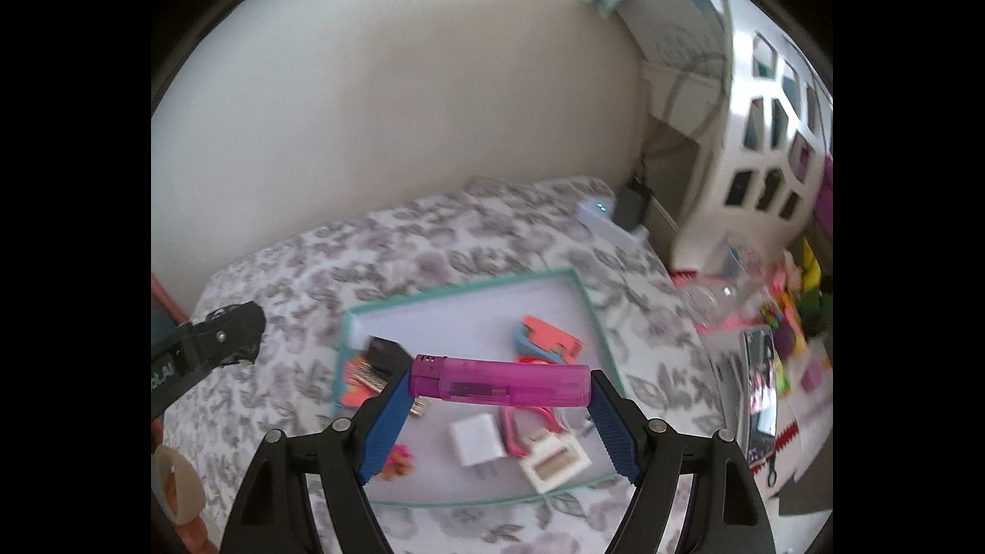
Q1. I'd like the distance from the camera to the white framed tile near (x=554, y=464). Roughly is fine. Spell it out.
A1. one hundred eighty-one millimetres

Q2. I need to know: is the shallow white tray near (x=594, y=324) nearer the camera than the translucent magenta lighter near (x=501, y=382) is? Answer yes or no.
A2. no

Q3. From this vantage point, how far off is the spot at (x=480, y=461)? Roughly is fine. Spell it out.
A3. one hundred ninety-one millimetres

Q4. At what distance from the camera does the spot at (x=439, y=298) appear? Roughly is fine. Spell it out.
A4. three hundred twelve millimetres

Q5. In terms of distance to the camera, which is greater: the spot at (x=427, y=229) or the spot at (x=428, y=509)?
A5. the spot at (x=427, y=229)

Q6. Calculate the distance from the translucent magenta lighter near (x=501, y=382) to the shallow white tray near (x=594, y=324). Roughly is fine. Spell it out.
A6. one hundred ninety-one millimetres

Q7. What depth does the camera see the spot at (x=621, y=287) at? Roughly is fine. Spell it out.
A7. three hundred seventeen millimetres

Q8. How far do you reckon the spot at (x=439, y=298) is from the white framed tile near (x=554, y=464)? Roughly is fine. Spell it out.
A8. two hundred twenty-three millimetres

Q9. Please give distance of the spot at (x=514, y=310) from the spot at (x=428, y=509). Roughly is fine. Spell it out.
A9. two hundred forty millimetres

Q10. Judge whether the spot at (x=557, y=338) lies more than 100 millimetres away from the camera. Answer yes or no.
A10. yes

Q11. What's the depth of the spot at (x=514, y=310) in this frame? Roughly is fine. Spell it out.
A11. three hundred eight millimetres

